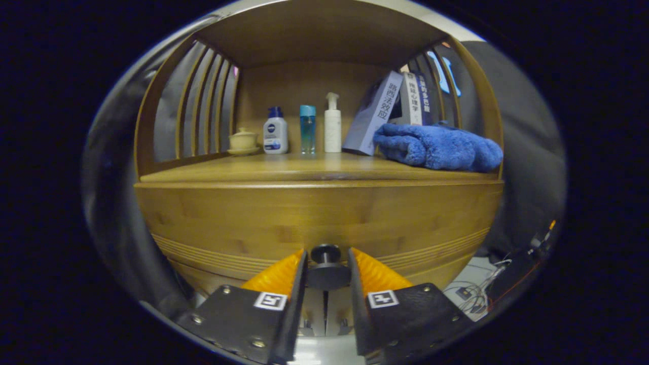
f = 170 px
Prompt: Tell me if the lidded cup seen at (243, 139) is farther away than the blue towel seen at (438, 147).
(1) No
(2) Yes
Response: 2

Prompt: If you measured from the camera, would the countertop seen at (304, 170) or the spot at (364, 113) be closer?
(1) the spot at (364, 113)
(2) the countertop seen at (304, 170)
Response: 2

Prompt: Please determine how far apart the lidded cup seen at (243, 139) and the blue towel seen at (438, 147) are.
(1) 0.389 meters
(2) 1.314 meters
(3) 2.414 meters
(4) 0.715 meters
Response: 1

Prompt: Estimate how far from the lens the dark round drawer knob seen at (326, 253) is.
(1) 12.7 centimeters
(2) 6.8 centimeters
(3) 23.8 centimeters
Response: 1

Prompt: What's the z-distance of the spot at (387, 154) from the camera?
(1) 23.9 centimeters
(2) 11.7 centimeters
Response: 1

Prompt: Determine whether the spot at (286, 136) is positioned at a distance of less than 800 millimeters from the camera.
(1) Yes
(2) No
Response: 1

